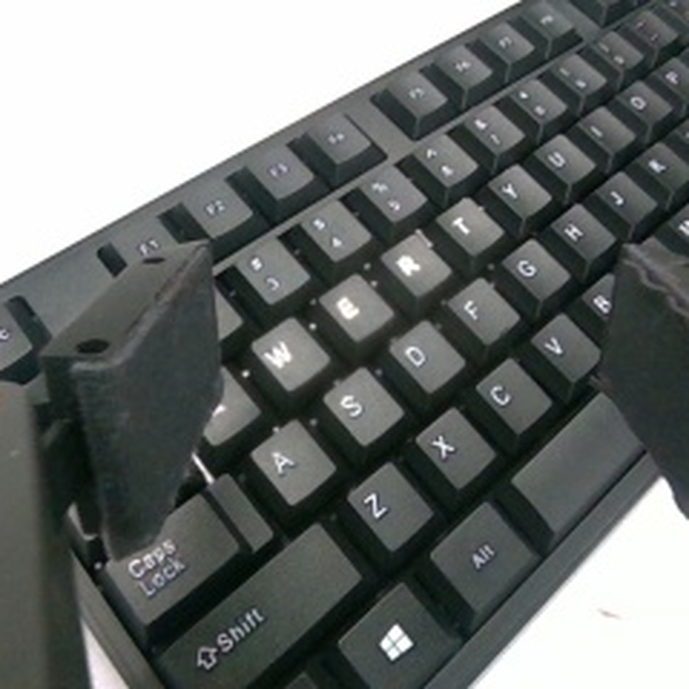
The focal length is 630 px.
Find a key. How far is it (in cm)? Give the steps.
Location: (483, 558)
Edge pixels: (443, 601), (512, 532)
Span in the image = sqrt((512 - 443)^2 + (601 - 532)^2) = 98 px
True span ≈ 2.0 cm
Distance from the camera = focal length * true span / span in the image = 630 * 2.0 / 98 = 12.9 cm
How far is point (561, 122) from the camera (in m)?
0.18
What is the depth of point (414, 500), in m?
0.13
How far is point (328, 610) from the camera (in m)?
0.12
